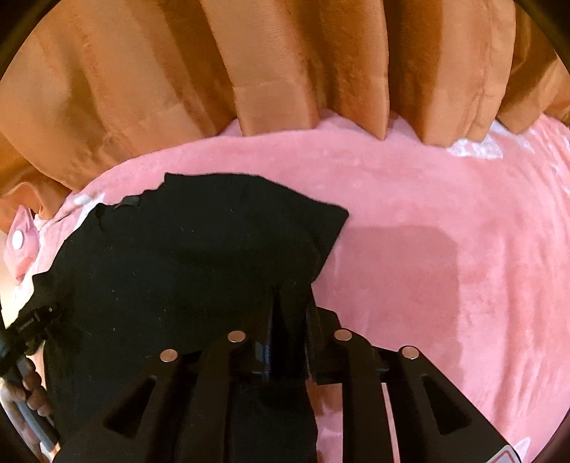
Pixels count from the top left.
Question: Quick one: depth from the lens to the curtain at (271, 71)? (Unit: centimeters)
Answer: ~16.2 centimeters.

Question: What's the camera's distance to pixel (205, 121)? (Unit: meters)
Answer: ~0.233 meters.

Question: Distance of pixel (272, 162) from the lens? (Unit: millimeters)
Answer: ~209 millimeters.

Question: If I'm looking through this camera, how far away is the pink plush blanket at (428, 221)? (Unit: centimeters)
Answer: ~15.2 centimeters.

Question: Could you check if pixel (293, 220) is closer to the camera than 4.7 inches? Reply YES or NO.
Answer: NO.

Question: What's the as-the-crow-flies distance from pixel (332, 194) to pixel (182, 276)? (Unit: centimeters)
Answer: ~14.1 centimeters.

